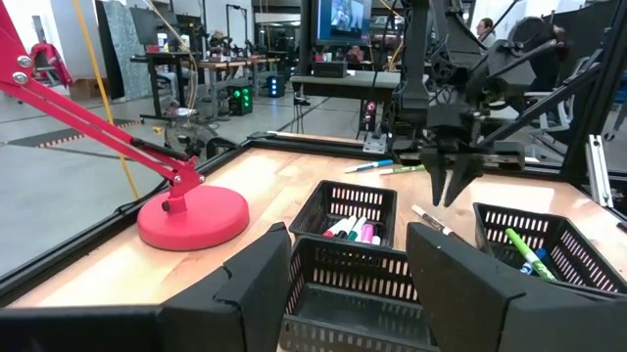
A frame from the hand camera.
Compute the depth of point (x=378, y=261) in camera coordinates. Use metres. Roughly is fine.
0.32
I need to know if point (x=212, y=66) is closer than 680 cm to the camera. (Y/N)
Y
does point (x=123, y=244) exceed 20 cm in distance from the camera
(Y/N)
Y
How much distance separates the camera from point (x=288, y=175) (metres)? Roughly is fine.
0.65
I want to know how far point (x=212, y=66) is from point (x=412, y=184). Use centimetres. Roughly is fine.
313
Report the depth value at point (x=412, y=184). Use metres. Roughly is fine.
0.63
